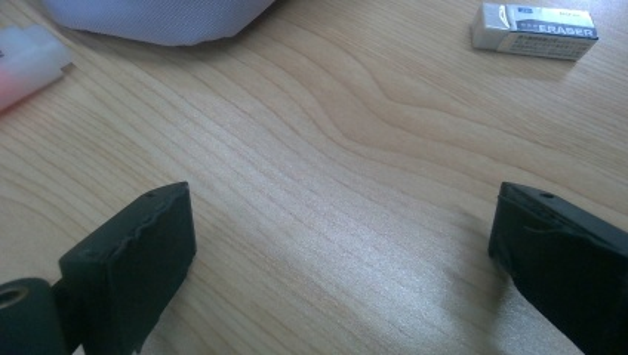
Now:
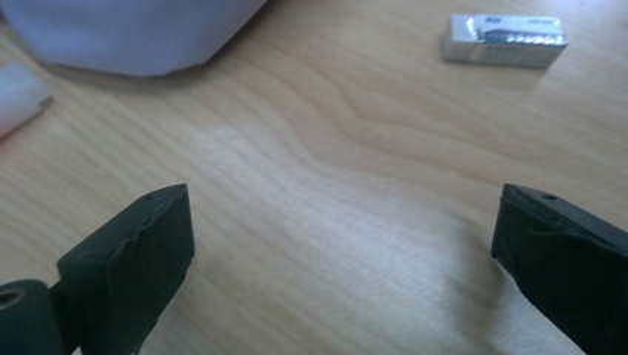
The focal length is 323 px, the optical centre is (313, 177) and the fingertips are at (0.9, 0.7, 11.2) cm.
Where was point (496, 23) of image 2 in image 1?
[528, 13]
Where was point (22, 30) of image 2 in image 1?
out of view
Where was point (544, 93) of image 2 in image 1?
[573, 85]
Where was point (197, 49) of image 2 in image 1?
[227, 22]
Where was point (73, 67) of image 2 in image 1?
[94, 33]
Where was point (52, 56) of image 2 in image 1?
[74, 22]
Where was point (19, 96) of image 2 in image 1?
[42, 58]
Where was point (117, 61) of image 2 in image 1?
[145, 28]
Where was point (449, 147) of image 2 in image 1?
[479, 132]
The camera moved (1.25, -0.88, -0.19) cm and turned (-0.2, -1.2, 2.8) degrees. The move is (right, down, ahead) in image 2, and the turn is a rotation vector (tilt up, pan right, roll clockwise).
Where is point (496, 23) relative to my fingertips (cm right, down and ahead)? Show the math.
Same point in image 1: (528, 13)
Lens distortion: small
Without the rotation = (528, 13) rotated by (0.2, 1.2, -2.8) degrees = (530, -1)
Parallax in x = 530 - 496 = 34 px
Pixels from centre = 530 - 313 = 217 px
Depth = (focal length * move right - pixels from centre * move ahead) / parallax = (323 * 1.25 - 217 * (-0.19)) / 34 = (403.75 - (-41.23)) / 34 = 444.98 / 34 = 13.1 cm
Right of the camera = (x - centre x) * depth / focal length = (496 - 313) * 13.1 / 323 = 7.4 cm
Down from the camera = (y - centre y) * depth / focal length = (23 - 177) * 13.1 / 323 = -6.2 cm
Offset = (right, down, depth) - fingertips = (7.4, -6.2, 13.1) - (0.9, 0.7, 11.2) = (6.5, -6.9, 1.9) cm
Would closing now pinch that exact spot? no
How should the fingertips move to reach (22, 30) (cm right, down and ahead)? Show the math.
Same point in image 1: out of view, so can't triangulate
Estimated depth ≈ 13.3 cm
Right of the camera = (x - centre x) * depth / focal length = (22 - 313) * 13.3 / 323 = -12.0 cm
Down from the camera = (y - centre y) * depth / focal length = (30 - 177) * 13.3 / 323 = -6.1 cm
Offset = (right, down, depth) - fingertips = (-12.0, -6.1, 13.3) - (0.9, 0.7, 11.2) = (-12.9, -6.8, 2.1) cm
Would closing now pinch that exact spot? no
